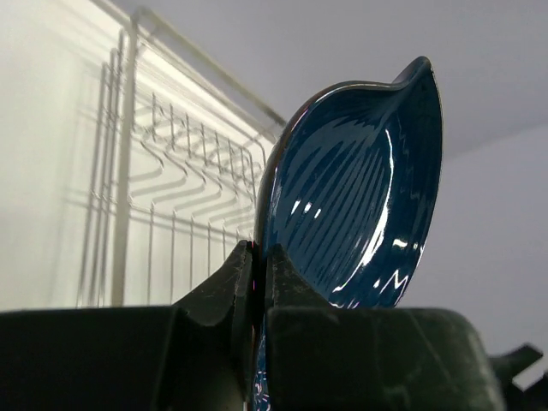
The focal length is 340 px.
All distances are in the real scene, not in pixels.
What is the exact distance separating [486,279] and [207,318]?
0.89 metres

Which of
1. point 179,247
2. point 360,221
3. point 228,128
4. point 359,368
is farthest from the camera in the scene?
point 228,128

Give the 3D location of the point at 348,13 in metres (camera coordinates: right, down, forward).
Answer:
(0.113, -0.307, 0.517)

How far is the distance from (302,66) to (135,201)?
0.39 metres

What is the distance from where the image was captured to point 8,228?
28.3 cm

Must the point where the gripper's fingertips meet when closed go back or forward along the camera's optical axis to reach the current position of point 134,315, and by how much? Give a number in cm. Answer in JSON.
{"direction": "back", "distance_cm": 11.6}

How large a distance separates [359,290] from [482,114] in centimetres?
74.3

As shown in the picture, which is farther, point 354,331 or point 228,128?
point 228,128

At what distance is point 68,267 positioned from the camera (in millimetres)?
312

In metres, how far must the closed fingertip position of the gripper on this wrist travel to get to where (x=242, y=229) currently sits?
0.42

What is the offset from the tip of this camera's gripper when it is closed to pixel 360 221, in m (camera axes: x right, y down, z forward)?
(0.055, -0.010, 0.048)

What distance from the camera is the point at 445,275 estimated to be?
83.1 cm

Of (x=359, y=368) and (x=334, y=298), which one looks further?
(x=334, y=298)

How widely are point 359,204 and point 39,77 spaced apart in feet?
1.19

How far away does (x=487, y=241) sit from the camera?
2.629ft

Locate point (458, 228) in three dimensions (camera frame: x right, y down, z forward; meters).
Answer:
(0.463, 0.045, 0.846)

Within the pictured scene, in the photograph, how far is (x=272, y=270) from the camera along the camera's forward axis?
0.11 m

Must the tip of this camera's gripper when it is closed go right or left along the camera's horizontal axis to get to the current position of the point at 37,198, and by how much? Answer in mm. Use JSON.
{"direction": "left", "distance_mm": 217}

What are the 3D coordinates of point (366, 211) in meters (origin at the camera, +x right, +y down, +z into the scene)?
(0.053, 0.001, 0.197)

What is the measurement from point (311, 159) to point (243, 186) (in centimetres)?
45.4

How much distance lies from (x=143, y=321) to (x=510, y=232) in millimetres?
936

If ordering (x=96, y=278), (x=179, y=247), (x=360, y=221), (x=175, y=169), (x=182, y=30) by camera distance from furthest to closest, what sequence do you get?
(x=182, y=30) > (x=175, y=169) > (x=179, y=247) > (x=96, y=278) > (x=360, y=221)

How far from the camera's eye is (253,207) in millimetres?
613

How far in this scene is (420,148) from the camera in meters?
0.21

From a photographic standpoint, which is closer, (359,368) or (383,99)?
(359,368)

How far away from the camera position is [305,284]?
9.4cm

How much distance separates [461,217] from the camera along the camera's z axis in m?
0.85
